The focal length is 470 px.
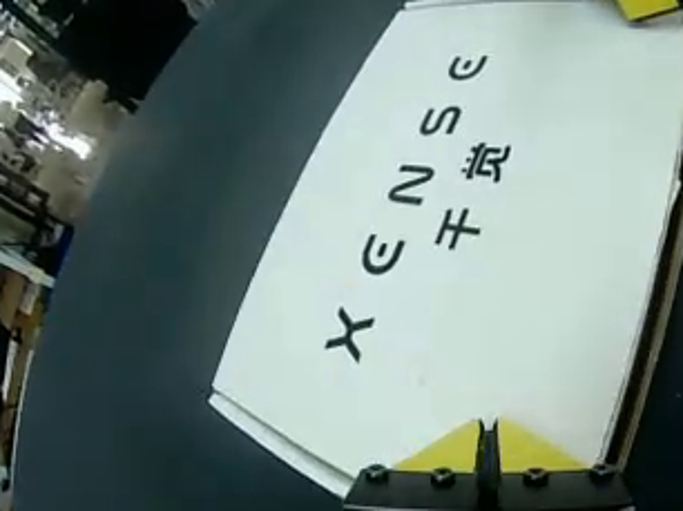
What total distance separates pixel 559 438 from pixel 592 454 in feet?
0.037

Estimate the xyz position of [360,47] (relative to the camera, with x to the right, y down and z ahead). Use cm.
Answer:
(0.6, -13.9, 29.7)

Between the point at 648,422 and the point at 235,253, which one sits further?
the point at 235,253

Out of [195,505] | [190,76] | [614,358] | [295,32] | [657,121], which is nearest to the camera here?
[614,358]

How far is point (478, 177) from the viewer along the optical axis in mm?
162

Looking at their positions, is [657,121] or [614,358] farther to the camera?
[657,121]

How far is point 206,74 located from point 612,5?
39.6 cm

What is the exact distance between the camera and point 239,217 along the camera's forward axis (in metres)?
0.294

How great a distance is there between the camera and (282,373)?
18.5cm

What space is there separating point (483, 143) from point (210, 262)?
0.633 ft

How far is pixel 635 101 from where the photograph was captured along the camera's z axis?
139mm

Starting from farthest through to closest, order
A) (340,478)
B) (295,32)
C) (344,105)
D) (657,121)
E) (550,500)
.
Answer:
(295,32) → (344,105) → (340,478) → (657,121) → (550,500)

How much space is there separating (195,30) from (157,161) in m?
0.262

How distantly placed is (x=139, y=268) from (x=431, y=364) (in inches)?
11.70

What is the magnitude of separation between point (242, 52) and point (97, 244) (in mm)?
247

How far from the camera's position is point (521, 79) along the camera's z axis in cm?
17.0

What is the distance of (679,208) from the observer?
12.5 centimetres

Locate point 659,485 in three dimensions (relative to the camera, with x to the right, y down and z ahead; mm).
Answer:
(90, 72, 105)

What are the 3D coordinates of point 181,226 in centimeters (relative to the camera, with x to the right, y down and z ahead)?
(-12.2, -2.1, 34.1)

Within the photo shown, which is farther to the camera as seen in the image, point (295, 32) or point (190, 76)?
point (190, 76)

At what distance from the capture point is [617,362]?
0.357 ft

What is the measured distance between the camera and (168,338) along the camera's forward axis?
29.7 centimetres

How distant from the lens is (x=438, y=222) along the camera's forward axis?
0.539 feet
